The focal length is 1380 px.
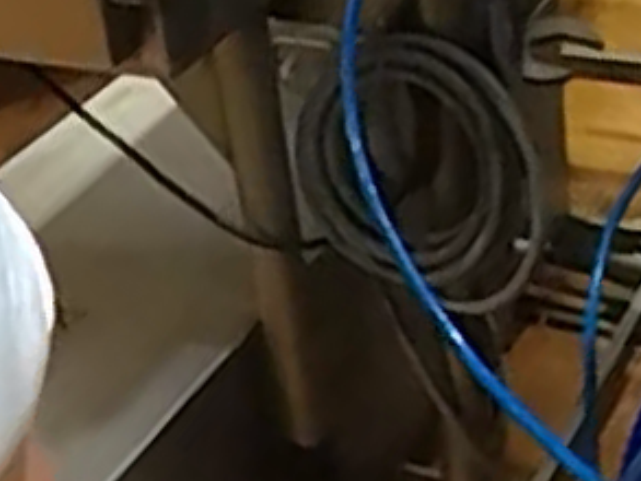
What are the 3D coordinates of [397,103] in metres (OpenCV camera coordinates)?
(0.063, -0.113, 1.150)

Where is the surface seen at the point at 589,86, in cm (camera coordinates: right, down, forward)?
(51.6, -29.5, 267.5)

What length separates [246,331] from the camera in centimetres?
129.0

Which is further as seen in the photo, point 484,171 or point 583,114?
point 583,114

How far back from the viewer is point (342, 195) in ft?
3.950

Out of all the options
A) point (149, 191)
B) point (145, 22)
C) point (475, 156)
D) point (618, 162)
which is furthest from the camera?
point (618, 162)

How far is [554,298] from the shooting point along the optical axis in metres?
2.259

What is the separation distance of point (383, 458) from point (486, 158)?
2.236 feet

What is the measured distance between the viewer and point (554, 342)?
208.3 cm

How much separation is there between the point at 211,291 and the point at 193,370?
8.6 cm

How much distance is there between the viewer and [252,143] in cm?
121.0

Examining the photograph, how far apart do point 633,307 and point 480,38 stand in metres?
1.100

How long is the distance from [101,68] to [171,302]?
0.353m

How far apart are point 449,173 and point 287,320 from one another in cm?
21.5

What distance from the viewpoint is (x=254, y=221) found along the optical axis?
124.2 centimetres

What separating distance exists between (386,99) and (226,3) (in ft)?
0.504

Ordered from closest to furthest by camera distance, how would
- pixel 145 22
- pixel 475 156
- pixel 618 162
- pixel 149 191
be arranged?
pixel 145 22, pixel 475 156, pixel 149 191, pixel 618 162

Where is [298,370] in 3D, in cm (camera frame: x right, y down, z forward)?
(-2.1, 12.4, 130.6)

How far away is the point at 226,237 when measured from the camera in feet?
4.148

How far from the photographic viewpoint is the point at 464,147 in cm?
113.5

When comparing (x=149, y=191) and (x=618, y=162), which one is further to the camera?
(x=618, y=162)

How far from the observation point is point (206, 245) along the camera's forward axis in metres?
1.279
